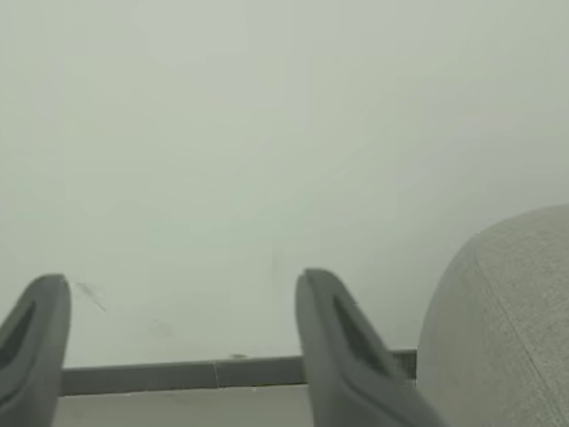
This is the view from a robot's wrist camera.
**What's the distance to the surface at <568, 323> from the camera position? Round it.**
approx. 42cm

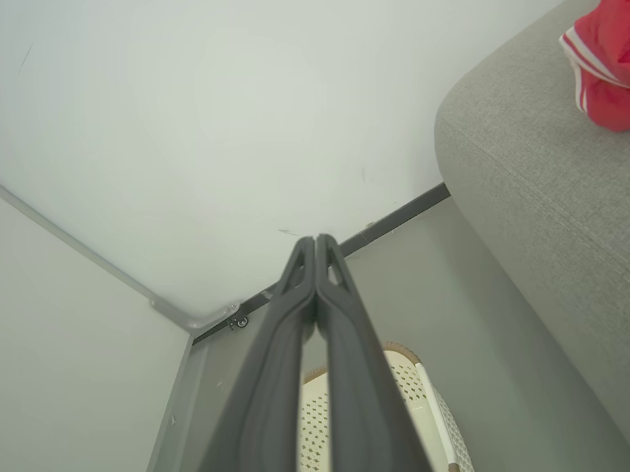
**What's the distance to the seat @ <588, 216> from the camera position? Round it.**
approx. 24cm

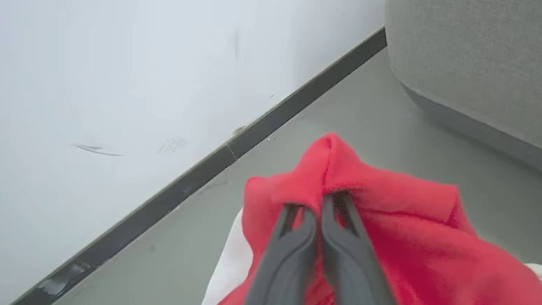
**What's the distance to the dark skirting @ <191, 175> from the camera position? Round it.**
approx. 68cm

